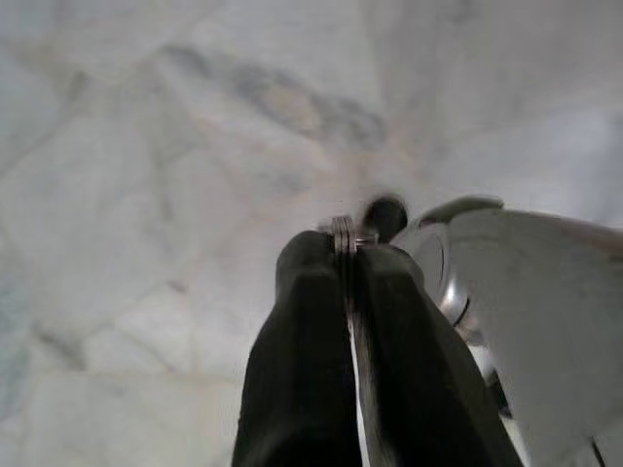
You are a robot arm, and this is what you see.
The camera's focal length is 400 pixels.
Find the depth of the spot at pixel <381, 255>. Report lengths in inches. About 3 inches.
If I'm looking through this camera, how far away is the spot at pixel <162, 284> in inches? About 27 inches.
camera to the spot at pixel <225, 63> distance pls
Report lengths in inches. About 25 inches.
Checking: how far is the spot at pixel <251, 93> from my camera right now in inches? About 25 inches.
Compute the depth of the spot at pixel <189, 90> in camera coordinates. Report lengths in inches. About 25 inches.
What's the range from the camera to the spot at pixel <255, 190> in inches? About 25 inches.
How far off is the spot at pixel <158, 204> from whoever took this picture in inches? About 26 inches.
